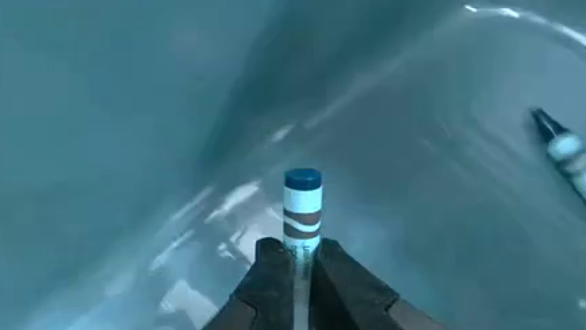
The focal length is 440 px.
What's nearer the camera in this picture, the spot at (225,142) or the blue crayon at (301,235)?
the blue crayon at (301,235)
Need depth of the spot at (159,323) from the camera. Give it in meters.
0.140 m
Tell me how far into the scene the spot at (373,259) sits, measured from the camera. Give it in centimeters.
13.6 cm
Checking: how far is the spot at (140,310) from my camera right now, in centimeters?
14.3 cm
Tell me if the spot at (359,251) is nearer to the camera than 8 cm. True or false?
false
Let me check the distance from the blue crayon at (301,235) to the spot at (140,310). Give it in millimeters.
79 mm
